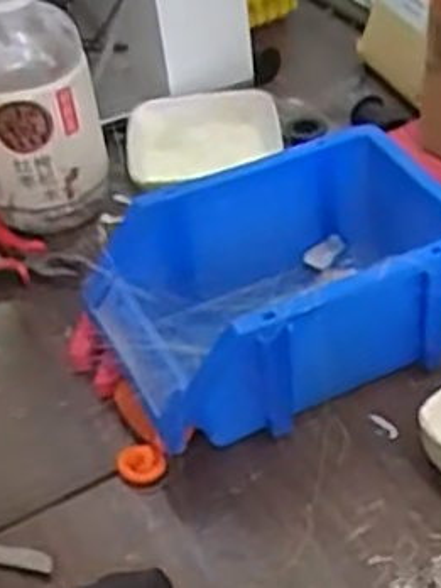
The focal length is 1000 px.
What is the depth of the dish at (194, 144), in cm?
70.8
